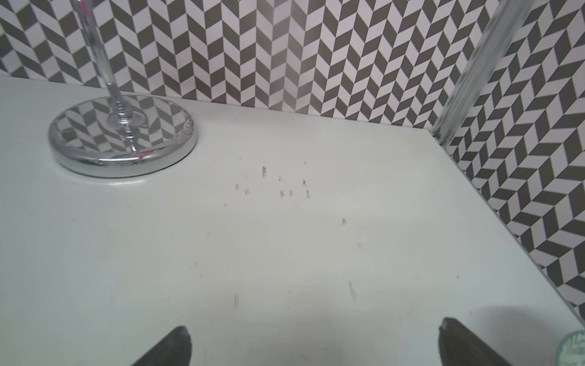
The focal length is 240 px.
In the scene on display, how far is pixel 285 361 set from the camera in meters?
0.16

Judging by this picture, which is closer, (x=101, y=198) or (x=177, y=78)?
(x=101, y=198)

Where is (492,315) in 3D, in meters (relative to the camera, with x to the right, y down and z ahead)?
(0.182, 0.113, 0.213)

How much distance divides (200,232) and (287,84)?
289 millimetres

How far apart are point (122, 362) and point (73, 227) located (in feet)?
0.41

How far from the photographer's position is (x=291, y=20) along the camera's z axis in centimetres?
37.8

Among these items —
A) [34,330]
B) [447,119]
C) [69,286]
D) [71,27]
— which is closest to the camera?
[34,330]

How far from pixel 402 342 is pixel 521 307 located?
0.455 ft

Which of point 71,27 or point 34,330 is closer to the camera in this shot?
point 34,330

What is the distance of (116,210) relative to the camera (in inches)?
9.10

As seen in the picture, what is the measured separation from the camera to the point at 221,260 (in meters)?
0.21

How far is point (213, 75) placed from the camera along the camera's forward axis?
1.332 ft

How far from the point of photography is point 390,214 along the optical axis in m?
0.29

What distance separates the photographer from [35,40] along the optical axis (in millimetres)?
368

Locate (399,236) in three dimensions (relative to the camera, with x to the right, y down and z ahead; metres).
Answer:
(0.118, 0.056, 0.265)

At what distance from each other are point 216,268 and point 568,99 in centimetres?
45.6

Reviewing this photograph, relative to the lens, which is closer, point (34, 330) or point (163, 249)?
point (34, 330)

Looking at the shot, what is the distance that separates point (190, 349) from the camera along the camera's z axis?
0.09m

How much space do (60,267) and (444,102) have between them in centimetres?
57.3

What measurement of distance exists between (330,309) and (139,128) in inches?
11.03

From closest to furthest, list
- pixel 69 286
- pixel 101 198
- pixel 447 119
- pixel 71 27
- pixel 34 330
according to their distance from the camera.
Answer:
pixel 34 330
pixel 69 286
pixel 101 198
pixel 71 27
pixel 447 119

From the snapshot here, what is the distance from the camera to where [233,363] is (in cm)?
15.6

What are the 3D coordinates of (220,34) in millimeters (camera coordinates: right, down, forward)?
(-106, -205, 378)
